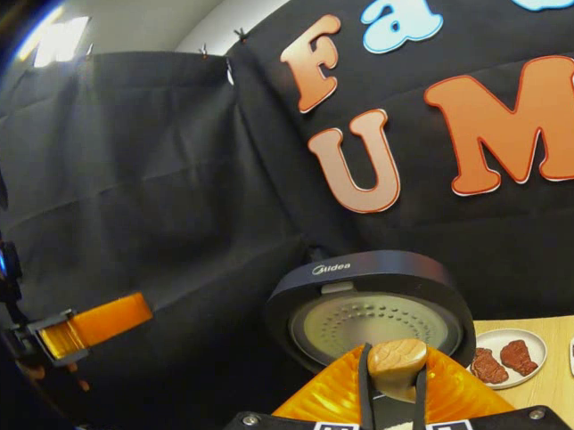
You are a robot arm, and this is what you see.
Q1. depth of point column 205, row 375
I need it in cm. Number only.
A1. 71.8

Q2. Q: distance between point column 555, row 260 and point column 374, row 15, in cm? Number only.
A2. 88.2

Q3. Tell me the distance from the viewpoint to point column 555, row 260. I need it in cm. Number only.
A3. 41.4

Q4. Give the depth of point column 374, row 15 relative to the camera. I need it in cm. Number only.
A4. 59.2

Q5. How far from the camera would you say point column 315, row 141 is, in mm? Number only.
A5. 896

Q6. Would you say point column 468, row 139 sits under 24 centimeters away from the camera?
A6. No

